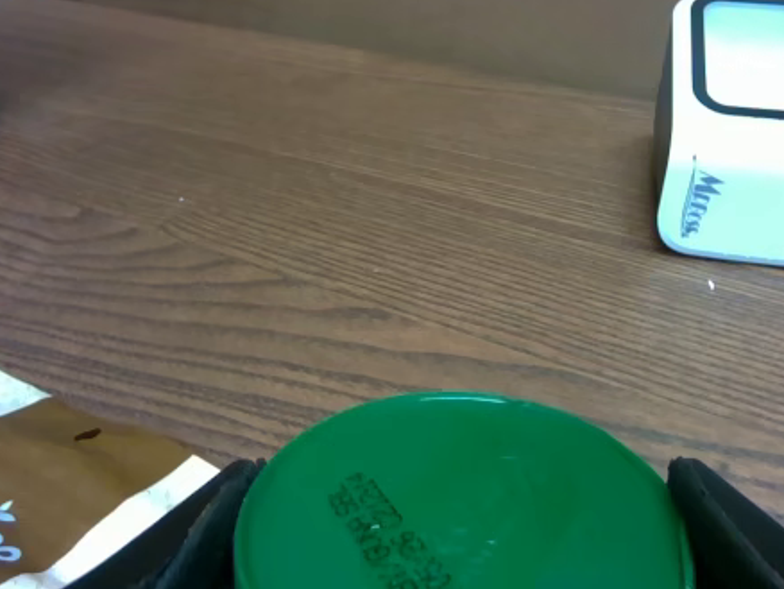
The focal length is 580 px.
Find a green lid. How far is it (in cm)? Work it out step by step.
Position in the image: (448, 496)
Edges: (247, 498), (668, 498)
Size in pixels = 668 − 247 = 421 px
Real size ≈ 5.6 cm
Depth = focal length × real size ÷ size in pixels = 580 × 5.6 ÷ 421 = 7.7 cm
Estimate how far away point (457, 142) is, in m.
0.357
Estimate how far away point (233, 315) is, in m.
0.245
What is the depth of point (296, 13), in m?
0.492
